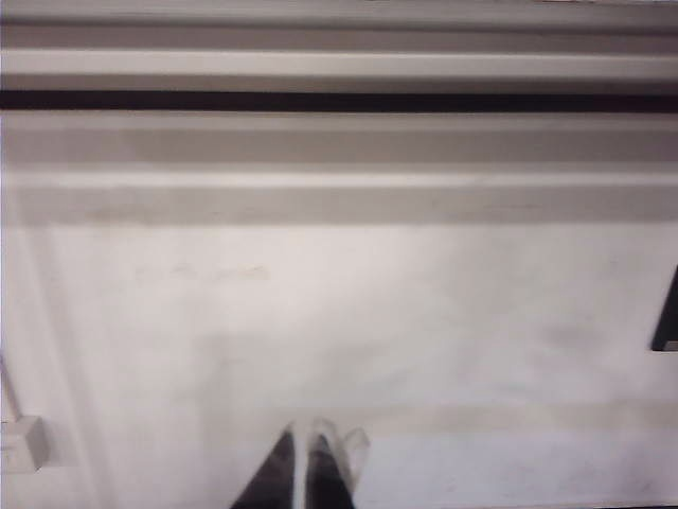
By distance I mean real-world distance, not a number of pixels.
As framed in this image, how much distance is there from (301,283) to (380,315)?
74 mm

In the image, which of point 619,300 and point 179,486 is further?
point 179,486

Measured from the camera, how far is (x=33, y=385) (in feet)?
1.38

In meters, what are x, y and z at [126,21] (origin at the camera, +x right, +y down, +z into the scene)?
(-0.144, -0.152, 0.314)

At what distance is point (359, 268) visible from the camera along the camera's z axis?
1.286 feet

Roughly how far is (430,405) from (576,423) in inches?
5.99

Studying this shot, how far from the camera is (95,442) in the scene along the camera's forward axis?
1.476 ft

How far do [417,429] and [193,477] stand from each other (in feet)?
0.73

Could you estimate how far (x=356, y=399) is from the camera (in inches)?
17.49

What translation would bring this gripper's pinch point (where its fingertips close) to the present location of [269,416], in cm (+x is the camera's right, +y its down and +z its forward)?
(-6.3, 11.1, 35.2)

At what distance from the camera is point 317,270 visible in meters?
0.39

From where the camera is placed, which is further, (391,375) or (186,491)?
(186,491)

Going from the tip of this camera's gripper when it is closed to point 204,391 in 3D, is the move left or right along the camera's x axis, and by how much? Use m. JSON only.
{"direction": "left", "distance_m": 0.119}

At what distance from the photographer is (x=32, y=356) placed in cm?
40.9

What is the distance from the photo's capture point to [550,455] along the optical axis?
0.49m

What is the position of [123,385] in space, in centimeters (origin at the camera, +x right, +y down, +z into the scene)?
(-19.8, 11.4, 42.6)

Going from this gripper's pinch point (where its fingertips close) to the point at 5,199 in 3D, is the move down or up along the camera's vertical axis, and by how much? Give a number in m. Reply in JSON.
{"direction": "up", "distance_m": 0.079}

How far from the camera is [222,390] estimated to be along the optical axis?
1.419 feet

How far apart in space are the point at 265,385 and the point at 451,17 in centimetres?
33.0

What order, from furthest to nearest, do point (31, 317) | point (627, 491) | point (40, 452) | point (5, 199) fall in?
point (627, 491) > point (40, 452) > point (31, 317) > point (5, 199)

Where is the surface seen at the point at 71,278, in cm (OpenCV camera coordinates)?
(-21.9, 1.8, 38.3)

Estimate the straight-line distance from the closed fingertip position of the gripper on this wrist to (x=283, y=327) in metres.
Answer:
0.32

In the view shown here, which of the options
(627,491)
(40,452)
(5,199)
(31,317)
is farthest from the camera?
(627,491)

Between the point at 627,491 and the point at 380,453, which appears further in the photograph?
the point at 627,491

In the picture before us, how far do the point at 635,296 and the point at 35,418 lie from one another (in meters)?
0.55

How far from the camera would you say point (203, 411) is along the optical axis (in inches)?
17.37

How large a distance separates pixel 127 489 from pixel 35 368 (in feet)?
0.51
